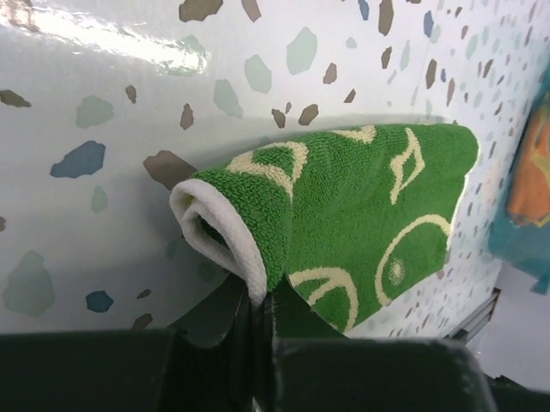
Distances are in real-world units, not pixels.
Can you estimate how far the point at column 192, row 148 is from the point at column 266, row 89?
Roughly 0.041 meters in a straight line.
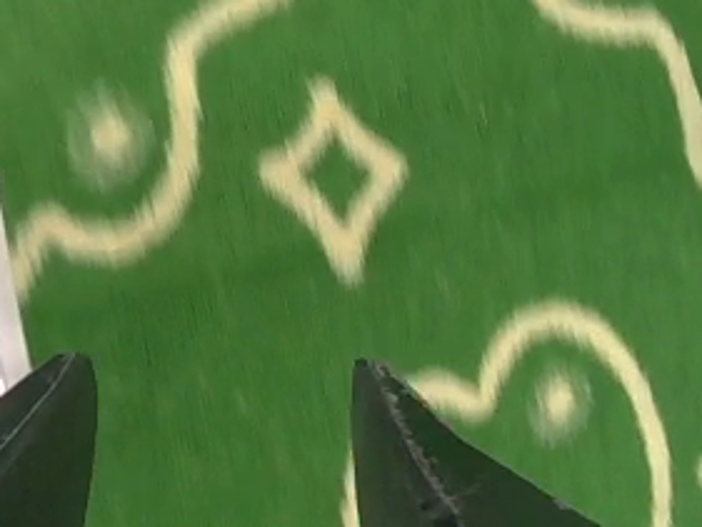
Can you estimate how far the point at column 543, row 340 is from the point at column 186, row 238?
Roughly 0.104 meters in a straight line.
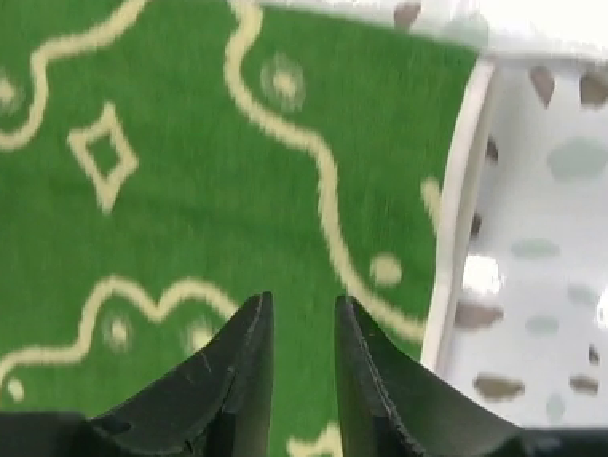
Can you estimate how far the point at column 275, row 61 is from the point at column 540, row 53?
Roughly 0.095 meters in a straight line.
